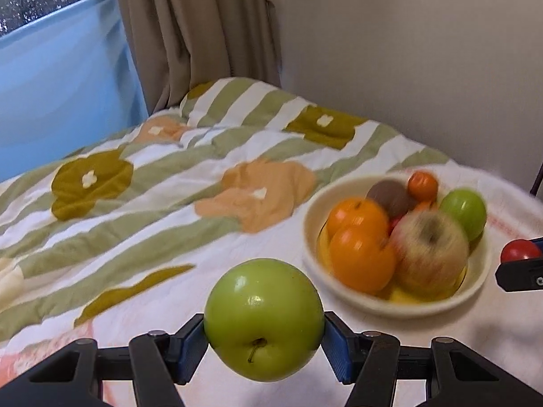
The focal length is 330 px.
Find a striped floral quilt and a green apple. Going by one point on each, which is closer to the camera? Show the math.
Striped floral quilt: pixel (115, 212), depth: about 72.2 cm
Green apple: pixel (263, 319), depth: about 12.1 cm
Comparison: 12.1 < 72.2
Closer to the camera: green apple
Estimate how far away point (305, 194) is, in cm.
72.6
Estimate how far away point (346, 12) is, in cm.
93.6
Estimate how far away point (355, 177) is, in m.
0.38
